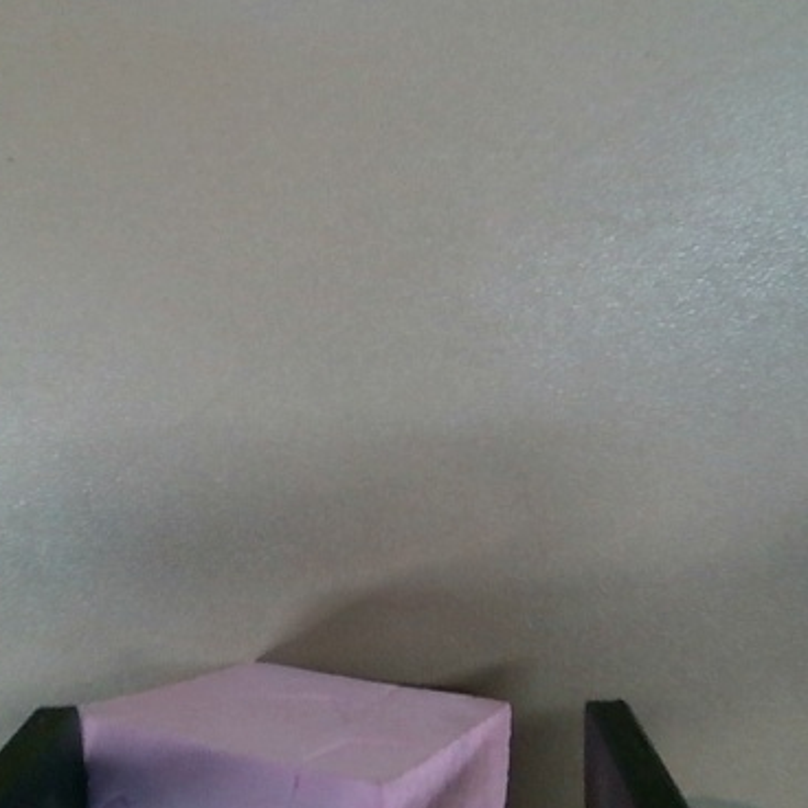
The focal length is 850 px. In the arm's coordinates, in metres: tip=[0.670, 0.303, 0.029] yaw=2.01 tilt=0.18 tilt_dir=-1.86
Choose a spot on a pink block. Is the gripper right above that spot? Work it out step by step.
Pink block: at (290, 798)
Spot straight below the gripper: (337, 714)
Offset right in the picture ~ 0.000 m
Offset up in the picture ~ 0.000 m
Picture right, in the arm's axes = (cos(yaw), sin(yaw)) = (cos(2.01), sin(2.01)) = (-0.425, 0.905)
Picture up, in the arm's axes = (-sin(yaw), cos(yaw)) = (-0.905, -0.425)
Move = offset right * picture right + offset up * picture up = 0.000 * (-0.425, 0.905) + 0.000 * (-0.905, -0.425) = (0.000, 0.000) m
Goal = tip + move = (0.670, 0.303) + (0.000, 0.000) = (0.670, 0.303) m
Distance to move = sqrt(0.000**2 + 0.000**2) = 0.000 m
Lined up (within 0.02 m)? 0.000 < 0.02, so yes
